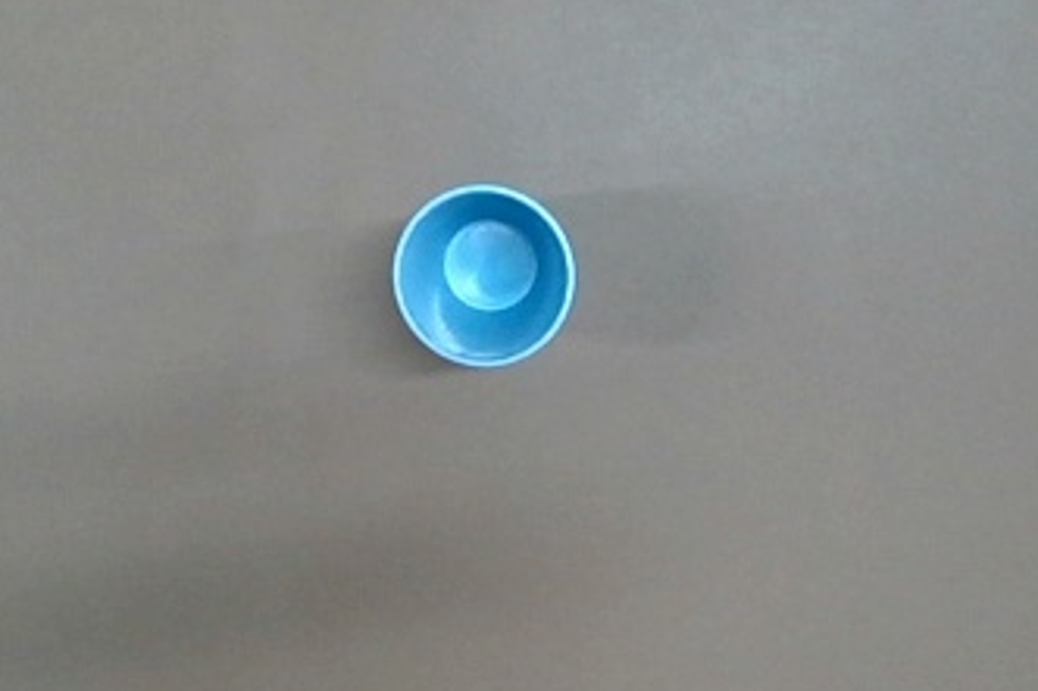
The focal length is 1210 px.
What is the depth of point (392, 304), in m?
0.634
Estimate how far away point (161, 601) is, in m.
0.659
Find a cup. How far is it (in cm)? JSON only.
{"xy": [483, 279], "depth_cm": 63.3}
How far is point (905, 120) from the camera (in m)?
0.617
